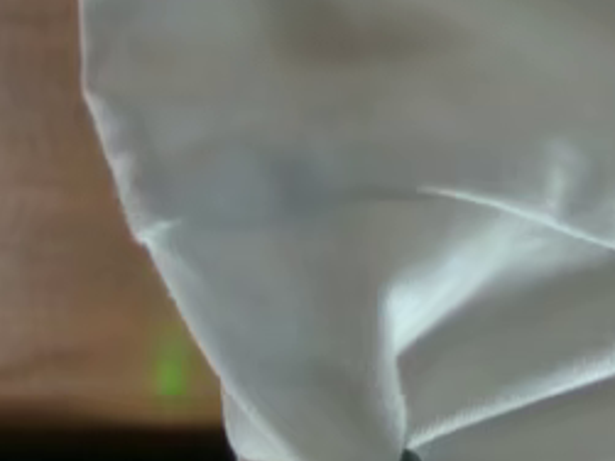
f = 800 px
What is the distance between the camera and pixel x=307, y=155? No need to be exact. Reply in plain English.

Looking through the camera, pixel x=307, y=155 is about 164 mm away.

For this image, determine the depth of pixel x=165, y=91. No need to be exact. Reply in plain English.

From where the picture was taken, pixel x=165, y=91 is about 166 mm away.

I need the actual distance from pixel x=459, y=256 to pixel x=177, y=20, not the on-screen one. No need to be exact. Reply in plain English.

From pixel x=459, y=256 to pixel x=177, y=20 it is 76 mm.

